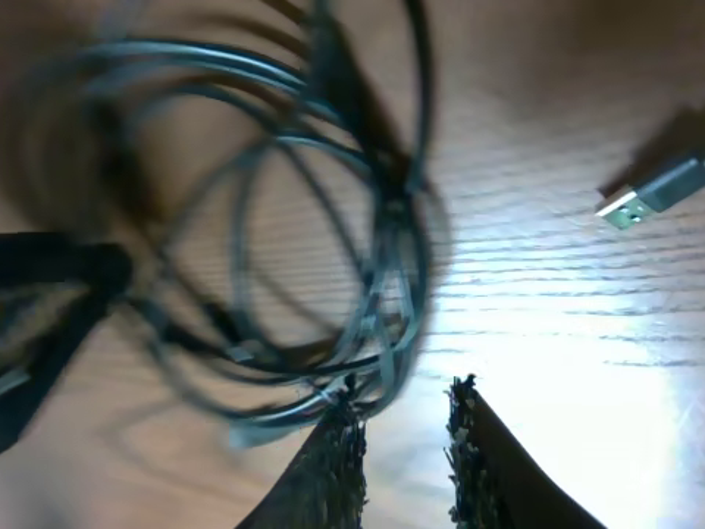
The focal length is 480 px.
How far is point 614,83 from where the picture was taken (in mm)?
132

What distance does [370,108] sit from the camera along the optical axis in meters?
0.167

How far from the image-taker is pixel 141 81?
206mm

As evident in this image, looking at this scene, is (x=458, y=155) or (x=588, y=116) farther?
(x=458, y=155)

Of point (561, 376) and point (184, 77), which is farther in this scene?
point (184, 77)

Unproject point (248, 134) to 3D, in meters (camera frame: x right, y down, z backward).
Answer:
(-0.040, -0.052, -0.192)

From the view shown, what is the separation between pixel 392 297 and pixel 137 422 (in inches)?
7.96

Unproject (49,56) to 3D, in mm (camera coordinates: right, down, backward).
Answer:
(-135, -93, -223)

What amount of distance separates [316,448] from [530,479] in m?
0.033

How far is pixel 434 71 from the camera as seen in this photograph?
0.503 ft

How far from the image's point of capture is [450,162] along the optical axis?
16.2 centimetres

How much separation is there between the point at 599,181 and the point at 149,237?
7.85 inches

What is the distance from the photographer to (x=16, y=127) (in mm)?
249

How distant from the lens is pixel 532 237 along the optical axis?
15.9cm

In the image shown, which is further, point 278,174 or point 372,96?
point 278,174

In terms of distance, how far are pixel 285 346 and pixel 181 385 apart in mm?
82

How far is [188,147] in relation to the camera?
0.681 ft
